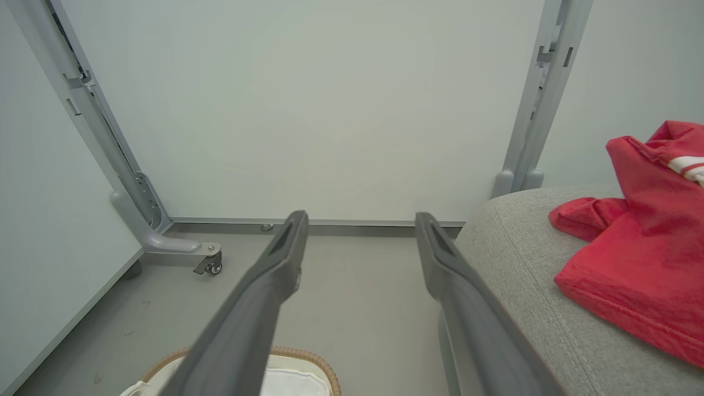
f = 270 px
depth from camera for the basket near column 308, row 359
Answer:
39.3 cm
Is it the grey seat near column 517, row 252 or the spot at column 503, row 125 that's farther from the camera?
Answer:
The spot at column 503, row 125
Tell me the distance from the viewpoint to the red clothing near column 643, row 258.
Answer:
20.6 cm
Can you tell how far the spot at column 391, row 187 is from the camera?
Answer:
69.7 cm
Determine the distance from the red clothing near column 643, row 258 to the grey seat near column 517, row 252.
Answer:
11.1 cm
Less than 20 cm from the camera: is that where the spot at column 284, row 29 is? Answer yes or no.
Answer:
No
